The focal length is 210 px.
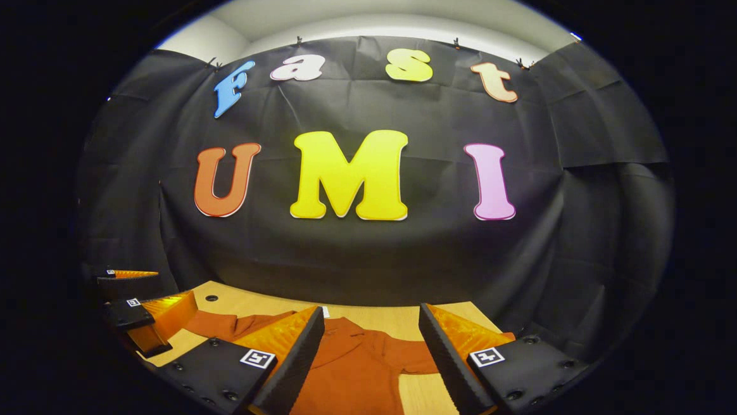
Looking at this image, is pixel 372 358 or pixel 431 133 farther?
pixel 431 133

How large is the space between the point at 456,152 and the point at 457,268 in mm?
451

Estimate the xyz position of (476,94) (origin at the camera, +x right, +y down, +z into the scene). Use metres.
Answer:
(0.451, -0.552, 0.650)

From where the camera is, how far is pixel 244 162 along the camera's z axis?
61.4 centimetres

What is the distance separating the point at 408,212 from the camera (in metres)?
0.608

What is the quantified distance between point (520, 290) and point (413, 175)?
706 millimetres

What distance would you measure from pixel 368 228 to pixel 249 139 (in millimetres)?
564

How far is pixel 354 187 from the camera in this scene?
612mm

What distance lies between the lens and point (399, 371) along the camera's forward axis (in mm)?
304

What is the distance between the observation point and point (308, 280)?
2.086 ft

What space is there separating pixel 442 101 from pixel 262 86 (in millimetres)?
722

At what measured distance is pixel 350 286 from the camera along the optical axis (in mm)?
636

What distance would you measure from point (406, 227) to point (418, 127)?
15.02 inches

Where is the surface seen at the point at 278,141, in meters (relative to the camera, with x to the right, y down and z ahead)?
(-0.309, -0.262, 0.626)

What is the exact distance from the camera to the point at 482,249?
2.008ft

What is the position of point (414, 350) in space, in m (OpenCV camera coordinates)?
(0.114, 0.402, 0.379)

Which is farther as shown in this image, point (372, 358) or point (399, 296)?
point (399, 296)

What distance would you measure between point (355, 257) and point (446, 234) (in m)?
0.299

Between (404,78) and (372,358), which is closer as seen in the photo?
(372,358)

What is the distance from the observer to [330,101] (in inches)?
25.08

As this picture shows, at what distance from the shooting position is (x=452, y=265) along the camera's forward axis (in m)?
0.618
